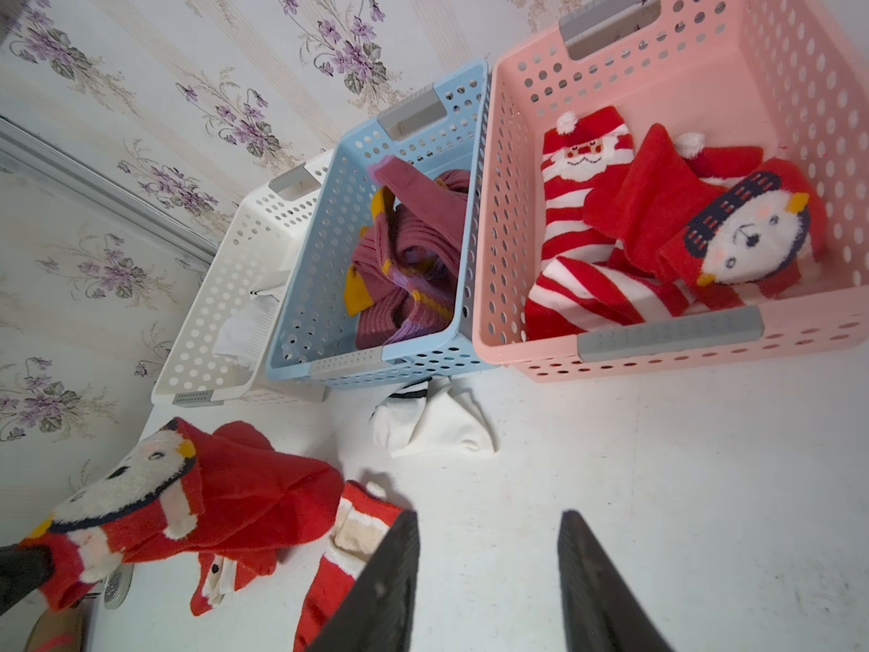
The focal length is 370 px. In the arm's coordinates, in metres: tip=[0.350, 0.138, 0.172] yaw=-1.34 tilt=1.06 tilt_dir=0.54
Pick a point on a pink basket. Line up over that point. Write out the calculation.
Pink basket: pixel (743, 68)
Spot straight below the gripper: (618, 541)
Offset right in the image ≈ 0.159 m
Offset up in the image ≈ 0.324 m
Image right, in the arm's axes = (cos(yaw), sin(yaw)) = (cos(-1.34), sin(-1.34)) = (0.229, -0.973)
Image up, in the arm's axes = (-sin(yaw), cos(yaw)) = (0.973, 0.229)
Move = offset right × image right + offset up × image up = 0.159 × (0.229, -0.973) + 0.324 × (0.973, 0.229) = (0.352, -0.081) m
Target = tip + move = (0.350, 0.138) + (0.352, -0.081) = (0.702, 0.057) m
Length of the move = √(0.352² + (-0.081)²) = 0.361 m
Already lined up (within 0.02 m)? 0.361 ≥ 0.02, so no
